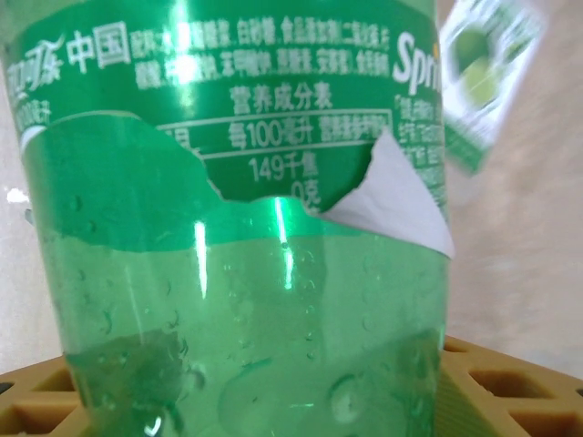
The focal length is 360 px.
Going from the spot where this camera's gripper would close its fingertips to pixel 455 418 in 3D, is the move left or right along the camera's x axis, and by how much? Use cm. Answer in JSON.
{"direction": "right", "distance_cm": 2.8}

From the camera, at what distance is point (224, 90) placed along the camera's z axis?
1.67 inches

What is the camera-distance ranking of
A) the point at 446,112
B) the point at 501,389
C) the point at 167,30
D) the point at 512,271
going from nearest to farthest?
the point at 167,30, the point at 501,389, the point at 446,112, the point at 512,271

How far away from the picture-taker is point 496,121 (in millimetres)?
184

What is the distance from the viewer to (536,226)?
248 mm

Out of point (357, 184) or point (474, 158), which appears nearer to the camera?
point (357, 184)

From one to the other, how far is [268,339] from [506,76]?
0.664ft

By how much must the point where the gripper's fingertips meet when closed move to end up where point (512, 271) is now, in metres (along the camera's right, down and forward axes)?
(0.151, 0.004, 0.149)

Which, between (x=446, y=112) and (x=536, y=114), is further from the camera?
(x=536, y=114)

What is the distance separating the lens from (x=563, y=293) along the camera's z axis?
10.12 inches

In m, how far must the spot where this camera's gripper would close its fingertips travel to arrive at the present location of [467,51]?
0.168

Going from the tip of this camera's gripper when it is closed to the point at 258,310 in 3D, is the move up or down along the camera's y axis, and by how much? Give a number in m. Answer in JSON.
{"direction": "up", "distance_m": 0.022}

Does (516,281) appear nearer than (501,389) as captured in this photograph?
No

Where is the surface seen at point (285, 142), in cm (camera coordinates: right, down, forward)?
(0.0, -0.9, 4.4)

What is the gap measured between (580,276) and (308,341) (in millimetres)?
304

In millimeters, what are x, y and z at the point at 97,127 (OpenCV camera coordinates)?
(-24, -11, 45)

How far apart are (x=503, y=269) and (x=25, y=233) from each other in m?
0.276

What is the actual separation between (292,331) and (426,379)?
2.7 centimetres

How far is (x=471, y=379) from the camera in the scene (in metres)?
0.065

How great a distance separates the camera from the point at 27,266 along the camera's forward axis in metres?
0.159

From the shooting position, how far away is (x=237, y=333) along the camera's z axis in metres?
0.045

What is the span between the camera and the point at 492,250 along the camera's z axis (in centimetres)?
23.7

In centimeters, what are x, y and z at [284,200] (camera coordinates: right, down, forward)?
(-0.1, -0.2, 4.5)

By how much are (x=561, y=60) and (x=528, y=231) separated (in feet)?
0.408

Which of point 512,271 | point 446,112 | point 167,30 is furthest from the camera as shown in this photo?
point 512,271

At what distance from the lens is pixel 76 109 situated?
0.045 m
